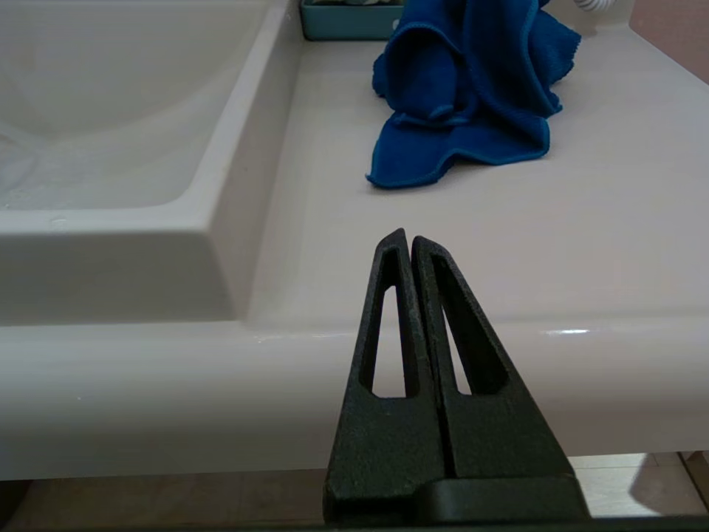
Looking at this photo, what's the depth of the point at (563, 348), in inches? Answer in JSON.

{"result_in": 8.1}

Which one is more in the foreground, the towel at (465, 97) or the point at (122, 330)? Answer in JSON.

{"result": "point at (122, 330)"}

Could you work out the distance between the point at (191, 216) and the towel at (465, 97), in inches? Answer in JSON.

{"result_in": 8.3}

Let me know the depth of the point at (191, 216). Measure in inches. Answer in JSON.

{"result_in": 7.8}

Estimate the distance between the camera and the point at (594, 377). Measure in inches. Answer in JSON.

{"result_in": 8.1}

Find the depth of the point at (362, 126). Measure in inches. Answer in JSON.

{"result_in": 13.9}

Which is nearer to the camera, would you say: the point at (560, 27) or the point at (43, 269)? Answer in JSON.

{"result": "point at (43, 269)"}

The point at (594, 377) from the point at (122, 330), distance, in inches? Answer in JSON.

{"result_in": 8.4}

